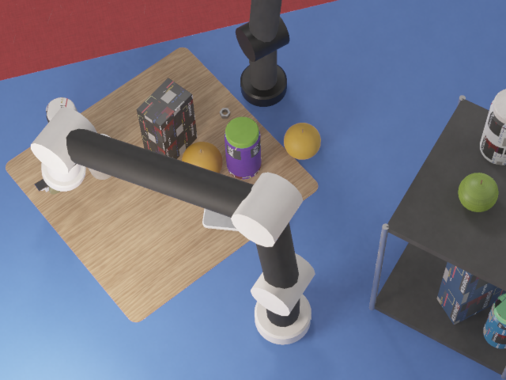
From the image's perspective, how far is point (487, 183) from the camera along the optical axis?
189.4 centimetres

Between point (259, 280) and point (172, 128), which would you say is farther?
point (172, 128)

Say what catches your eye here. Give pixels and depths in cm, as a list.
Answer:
- jar [243, 147]: 224.5 cm

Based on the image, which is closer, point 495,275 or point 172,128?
point 495,275

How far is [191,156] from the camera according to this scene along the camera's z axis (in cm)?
229.9

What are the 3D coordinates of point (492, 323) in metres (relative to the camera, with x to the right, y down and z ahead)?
(0.420, 0.234, 2.094)

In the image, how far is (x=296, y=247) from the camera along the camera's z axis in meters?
2.280

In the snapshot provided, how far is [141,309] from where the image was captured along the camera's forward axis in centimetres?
222.4

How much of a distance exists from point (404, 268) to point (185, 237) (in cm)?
42.2

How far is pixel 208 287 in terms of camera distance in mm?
2244

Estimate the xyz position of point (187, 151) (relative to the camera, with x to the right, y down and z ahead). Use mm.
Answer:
(-126, -74, 2310)

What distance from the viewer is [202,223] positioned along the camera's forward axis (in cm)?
230.0

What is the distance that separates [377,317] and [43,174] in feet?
2.195

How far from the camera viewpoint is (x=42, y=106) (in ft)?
8.023

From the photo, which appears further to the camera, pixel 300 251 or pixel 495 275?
pixel 300 251

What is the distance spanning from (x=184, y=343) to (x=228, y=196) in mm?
437

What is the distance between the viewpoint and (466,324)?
2.183 m

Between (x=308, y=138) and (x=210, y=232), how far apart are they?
26.3cm
